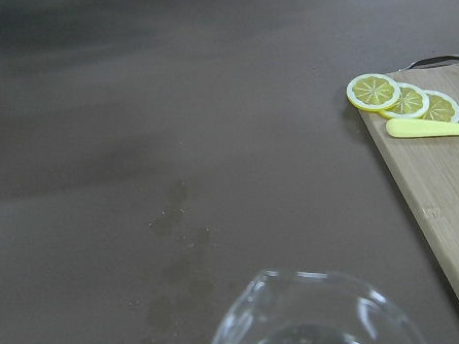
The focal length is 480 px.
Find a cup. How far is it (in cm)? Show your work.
Location: (297, 324)
Endpoints: (219, 325), (414, 325)
Span in pixels = 414 − 219 = 195 px
Real span ≈ 15.6 cm
Depth = focal length × real span / span in pixels = 480 × 15.6 / 195 = 38.4 cm
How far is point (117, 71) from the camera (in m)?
0.584
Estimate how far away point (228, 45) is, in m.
0.618
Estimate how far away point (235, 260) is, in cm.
42.0
